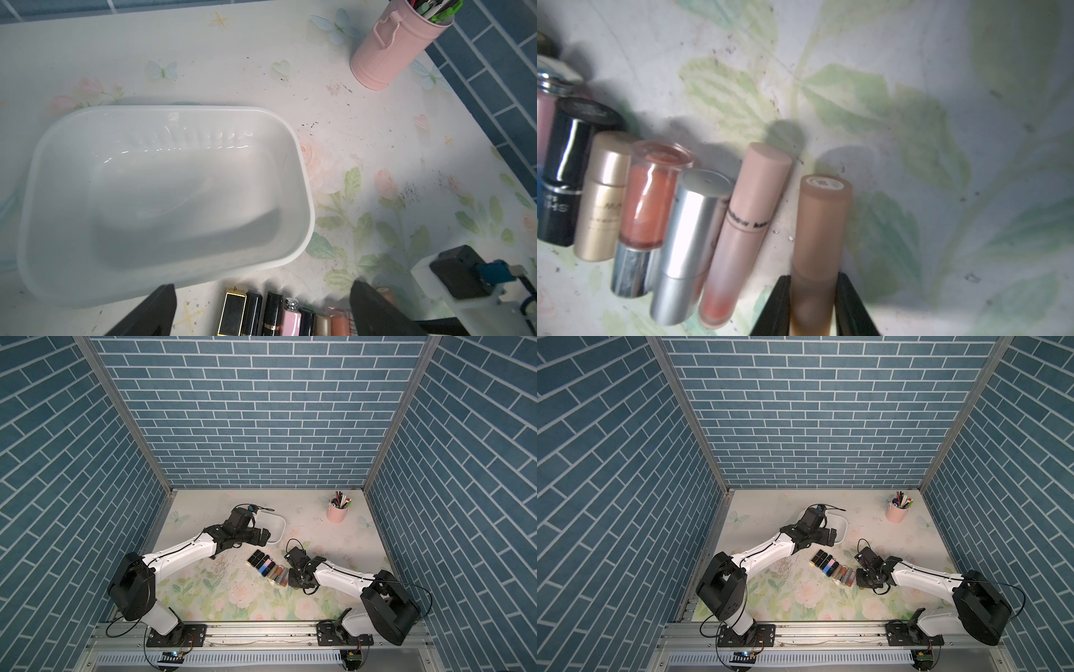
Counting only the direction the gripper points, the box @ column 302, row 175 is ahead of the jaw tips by 126mm.
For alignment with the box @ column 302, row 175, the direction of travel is right.
